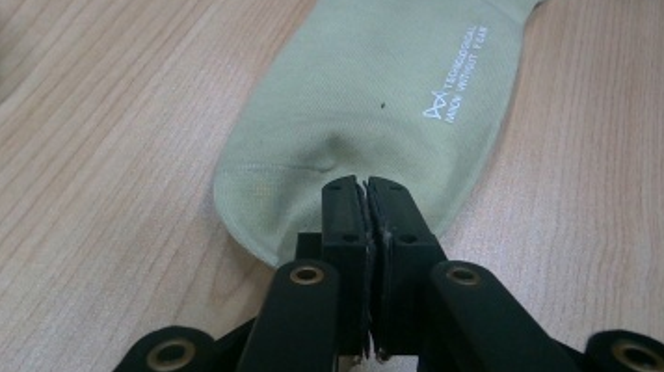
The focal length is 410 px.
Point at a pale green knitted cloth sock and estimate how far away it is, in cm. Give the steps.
Pixel: (380, 101)
Edges: (281, 52), (485, 154)
Size in the image = sqrt((485 - 281)^2 + (154 - 52)^2) = 228 px
Physical size ≈ 7.7 cm
Depth = focal length * physical size / size in the image = 410 * 7.7 / 228 = 13.8 cm
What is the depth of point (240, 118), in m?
0.12
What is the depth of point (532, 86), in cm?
14.4
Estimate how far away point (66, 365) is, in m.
0.10
